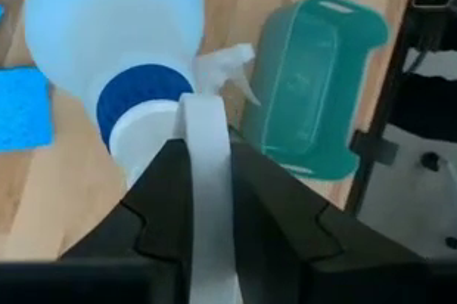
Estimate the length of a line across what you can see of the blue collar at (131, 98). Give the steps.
Actual size ≈ 2.8 cm
Endpoints: (97, 124), (172, 69)
Size in the image = √((172 - 97)² + (124 - 69)²) = 93 px
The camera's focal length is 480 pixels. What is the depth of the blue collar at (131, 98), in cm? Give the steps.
Depth = focal length × actual size / size in the image = 480 × 2.8 / 93 = 14.5 cm
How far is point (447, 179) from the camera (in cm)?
162.0
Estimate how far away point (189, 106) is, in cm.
10.1
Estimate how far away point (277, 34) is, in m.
0.41
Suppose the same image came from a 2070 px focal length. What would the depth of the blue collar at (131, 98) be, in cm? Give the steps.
Depth = focal length × actual size / size in the image = 2070 × 2.8 / 93 = 62.3 cm
